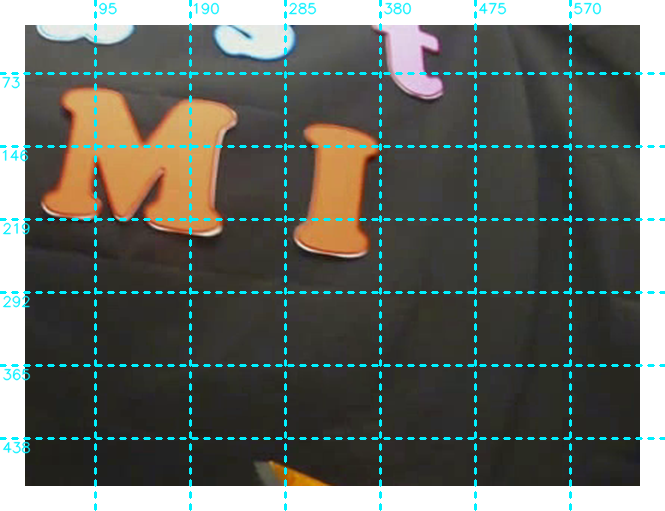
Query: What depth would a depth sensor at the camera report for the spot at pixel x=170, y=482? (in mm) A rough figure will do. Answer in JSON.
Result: {"result_mm": 920}
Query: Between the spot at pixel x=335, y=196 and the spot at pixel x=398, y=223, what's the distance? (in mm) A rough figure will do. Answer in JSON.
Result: {"result_mm": 155}
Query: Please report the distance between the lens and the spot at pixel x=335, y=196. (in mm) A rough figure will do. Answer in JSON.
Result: {"result_mm": 1019}
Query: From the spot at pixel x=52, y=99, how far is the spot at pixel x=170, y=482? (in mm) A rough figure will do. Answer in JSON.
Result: {"result_mm": 1033}
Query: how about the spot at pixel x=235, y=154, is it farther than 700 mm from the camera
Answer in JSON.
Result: {"result": true}
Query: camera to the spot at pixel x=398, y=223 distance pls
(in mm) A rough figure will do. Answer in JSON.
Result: {"result_mm": 1052}
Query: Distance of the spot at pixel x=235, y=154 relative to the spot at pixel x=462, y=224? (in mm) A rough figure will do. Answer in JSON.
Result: {"result_mm": 541}
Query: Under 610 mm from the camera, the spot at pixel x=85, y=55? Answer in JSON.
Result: {"result": false}
